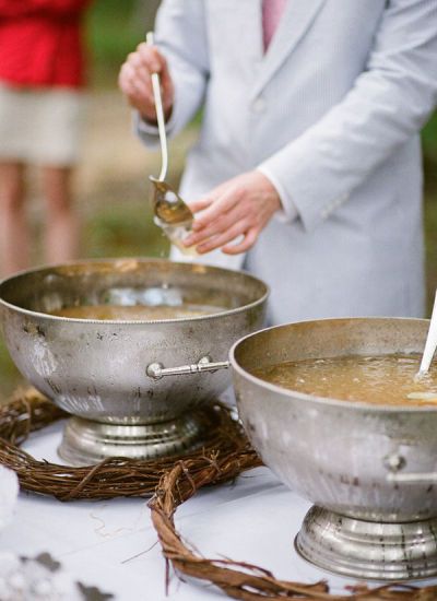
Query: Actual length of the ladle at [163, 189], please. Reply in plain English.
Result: It comes to about 0.30 m.
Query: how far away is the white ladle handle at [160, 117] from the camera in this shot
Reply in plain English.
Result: Close to 2.25 m.
